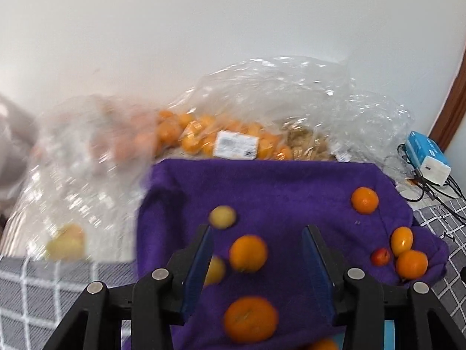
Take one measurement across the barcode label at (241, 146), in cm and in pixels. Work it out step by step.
Actual span ≈ 5.9 cm
Opposite edges: (215, 142), (257, 150)
Span in the image = √((257 - 215)² + (150 - 142)²) = 43 px
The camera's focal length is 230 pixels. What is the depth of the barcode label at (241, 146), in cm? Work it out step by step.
Distance from the camera = focal length · actual span / span in the image = 230 · 5.9 / 43 = 31.6 cm
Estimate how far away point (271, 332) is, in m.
0.139
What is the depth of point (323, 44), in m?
0.352
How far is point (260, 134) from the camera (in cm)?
34.0
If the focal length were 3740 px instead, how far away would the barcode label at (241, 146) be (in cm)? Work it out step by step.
Distance from the camera = focal length · actual span / span in the image = 3740 · 5.9 / 43 = 513.2 cm
